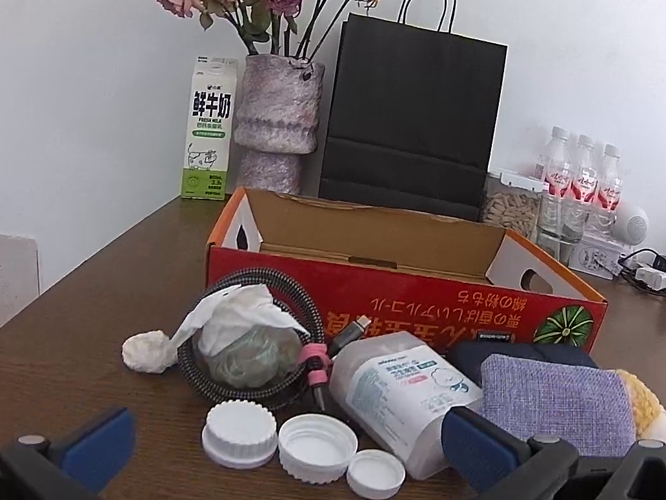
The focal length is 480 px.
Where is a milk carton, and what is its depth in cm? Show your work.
Position in the image: (204, 157)
Edges: (188, 126), (231, 130)
Size in the image = √((231 − 188)² + (130 − 126)²) = 43 px
Physical size ≈ 6.8 cm
Distance from the camera = focal length × physical size / size in the image = 480 × 6.8 / 43 = 75.9 cm
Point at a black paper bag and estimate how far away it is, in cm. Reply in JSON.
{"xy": [416, 96], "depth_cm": 66.9}
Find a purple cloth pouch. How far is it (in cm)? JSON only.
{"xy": [581, 406], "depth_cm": 22.6}
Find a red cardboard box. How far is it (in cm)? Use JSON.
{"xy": [445, 280], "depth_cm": 33.1}
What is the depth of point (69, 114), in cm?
82.9
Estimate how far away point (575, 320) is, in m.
0.346
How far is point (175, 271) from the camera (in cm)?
47.0
